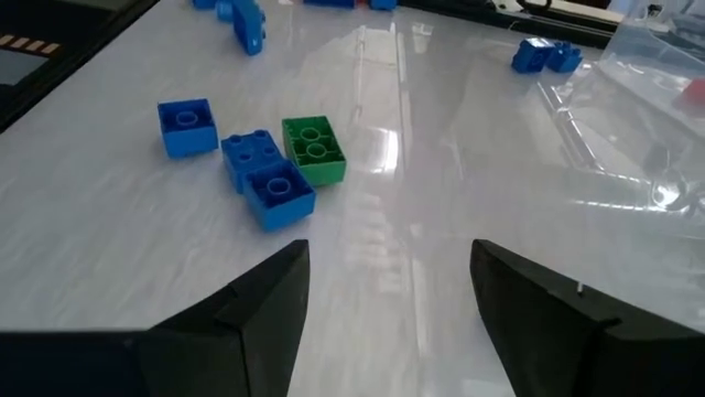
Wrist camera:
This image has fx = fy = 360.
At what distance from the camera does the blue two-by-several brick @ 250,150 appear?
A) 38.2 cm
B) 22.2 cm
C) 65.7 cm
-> B)
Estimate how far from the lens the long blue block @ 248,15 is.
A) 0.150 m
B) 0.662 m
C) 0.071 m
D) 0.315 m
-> D)
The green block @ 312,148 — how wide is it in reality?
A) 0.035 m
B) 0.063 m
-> A)
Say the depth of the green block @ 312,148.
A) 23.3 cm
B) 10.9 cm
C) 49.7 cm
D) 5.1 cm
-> A)
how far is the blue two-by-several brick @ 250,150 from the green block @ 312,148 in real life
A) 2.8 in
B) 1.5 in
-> B)
